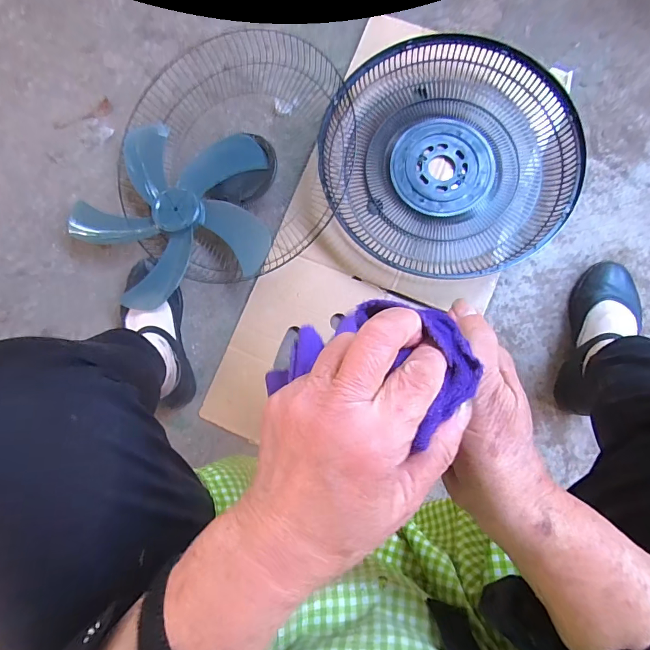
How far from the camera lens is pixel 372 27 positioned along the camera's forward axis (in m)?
0.705

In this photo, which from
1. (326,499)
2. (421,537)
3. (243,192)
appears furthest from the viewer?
(243,192)

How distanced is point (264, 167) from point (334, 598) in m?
0.593

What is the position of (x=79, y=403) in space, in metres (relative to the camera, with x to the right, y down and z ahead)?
(-0.143, 0.046, 0.229)

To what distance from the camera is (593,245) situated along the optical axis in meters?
0.655

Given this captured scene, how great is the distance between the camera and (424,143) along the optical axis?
671 millimetres

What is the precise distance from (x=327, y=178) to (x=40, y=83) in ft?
1.855

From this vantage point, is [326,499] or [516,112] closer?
[326,499]

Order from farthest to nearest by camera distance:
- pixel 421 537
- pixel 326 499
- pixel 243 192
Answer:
1. pixel 243 192
2. pixel 421 537
3. pixel 326 499

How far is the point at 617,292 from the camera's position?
0.605 m

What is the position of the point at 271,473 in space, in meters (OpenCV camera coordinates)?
(-0.025, 0.070, 0.186)

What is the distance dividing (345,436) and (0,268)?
79.0 cm

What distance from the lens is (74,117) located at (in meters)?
0.710

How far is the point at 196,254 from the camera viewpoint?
2.191ft

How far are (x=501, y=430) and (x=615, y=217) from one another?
65.3 cm

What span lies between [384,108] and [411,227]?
0.711ft

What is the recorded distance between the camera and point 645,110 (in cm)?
67.7

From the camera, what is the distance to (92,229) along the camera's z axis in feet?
2.103

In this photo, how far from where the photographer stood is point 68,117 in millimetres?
710

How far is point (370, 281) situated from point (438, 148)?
258mm

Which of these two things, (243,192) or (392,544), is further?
(243,192)

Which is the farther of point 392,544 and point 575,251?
point 575,251

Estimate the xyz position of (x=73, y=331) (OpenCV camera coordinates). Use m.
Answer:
(-0.430, 0.011, 0.672)
